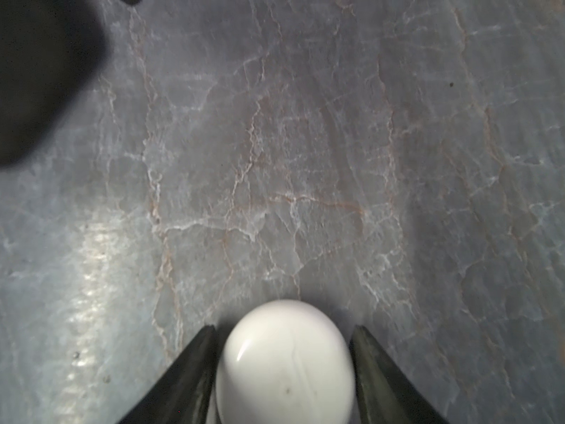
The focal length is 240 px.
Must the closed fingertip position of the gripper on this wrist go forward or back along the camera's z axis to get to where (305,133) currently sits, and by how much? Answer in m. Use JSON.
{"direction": "forward", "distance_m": 0.022}

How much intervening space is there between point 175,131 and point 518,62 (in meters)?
0.196

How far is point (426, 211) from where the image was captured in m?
0.116

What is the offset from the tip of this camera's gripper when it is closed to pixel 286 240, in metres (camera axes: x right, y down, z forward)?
(0.003, -0.035, 0.013)

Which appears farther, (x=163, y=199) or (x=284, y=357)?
(x=163, y=199)

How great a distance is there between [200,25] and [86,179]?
0.092m

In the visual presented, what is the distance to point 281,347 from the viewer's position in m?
0.081

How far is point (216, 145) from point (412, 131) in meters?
0.100

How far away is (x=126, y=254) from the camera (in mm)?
103

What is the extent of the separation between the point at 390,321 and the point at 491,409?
0.177 ft

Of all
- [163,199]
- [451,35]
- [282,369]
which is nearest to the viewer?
[282,369]

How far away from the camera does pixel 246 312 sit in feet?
0.337

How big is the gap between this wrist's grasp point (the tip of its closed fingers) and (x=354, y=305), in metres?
0.036

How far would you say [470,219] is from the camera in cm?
11.8

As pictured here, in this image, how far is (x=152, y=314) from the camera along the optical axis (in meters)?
0.100

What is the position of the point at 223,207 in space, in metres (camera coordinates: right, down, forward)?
(-0.027, -0.002, 0.109)

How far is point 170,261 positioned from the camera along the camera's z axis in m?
0.103

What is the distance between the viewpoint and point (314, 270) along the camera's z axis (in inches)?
4.24

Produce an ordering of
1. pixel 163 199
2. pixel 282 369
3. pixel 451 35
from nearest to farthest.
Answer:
1. pixel 282 369
2. pixel 163 199
3. pixel 451 35

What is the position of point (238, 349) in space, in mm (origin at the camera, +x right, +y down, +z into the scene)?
(-15, 43, 81)

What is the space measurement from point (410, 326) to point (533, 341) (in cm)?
5.9

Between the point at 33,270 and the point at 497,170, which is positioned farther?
the point at 497,170

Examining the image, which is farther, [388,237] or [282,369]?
[388,237]

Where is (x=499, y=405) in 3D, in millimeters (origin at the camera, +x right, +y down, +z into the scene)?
(94, 78, 105)

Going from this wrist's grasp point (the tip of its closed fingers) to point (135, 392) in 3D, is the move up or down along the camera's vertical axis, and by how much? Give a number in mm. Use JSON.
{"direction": "down", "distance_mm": 19}

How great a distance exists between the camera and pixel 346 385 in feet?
0.265
